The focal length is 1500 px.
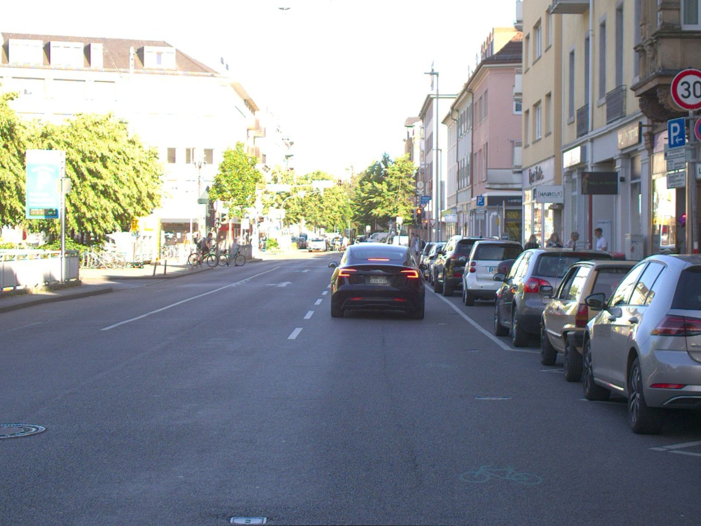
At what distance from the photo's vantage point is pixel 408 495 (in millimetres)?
8771

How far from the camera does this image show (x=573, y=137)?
53.5 meters

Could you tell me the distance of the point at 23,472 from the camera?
31.1ft

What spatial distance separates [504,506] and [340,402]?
5.17 metres

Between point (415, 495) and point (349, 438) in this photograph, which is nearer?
point (415, 495)

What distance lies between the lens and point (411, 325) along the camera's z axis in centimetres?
2553

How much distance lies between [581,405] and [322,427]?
3.18 metres

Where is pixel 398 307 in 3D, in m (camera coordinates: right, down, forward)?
(1.00, 0.91, 31.17)

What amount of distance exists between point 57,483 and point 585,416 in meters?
5.51

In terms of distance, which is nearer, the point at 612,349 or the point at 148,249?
the point at 612,349

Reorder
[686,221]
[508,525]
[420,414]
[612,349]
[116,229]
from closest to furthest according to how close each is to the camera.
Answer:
1. [508,525]
2. [420,414]
3. [612,349]
4. [686,221]
5. [116,229]

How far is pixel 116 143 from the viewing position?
67356 millimetres

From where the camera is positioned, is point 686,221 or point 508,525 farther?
point 686,221

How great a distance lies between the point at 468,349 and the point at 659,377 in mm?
8877

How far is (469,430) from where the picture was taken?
11.8 meters

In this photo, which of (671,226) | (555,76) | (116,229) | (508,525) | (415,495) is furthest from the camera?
(116,229)

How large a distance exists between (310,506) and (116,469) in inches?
69.1

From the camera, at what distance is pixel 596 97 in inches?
1843

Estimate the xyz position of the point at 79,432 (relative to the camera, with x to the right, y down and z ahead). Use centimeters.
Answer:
(-202, 126, 1116)

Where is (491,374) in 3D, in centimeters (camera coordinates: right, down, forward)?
(158, 124, 1691)

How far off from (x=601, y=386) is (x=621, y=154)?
30.2 meters

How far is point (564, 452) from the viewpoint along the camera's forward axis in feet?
35.2

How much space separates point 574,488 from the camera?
9.20m
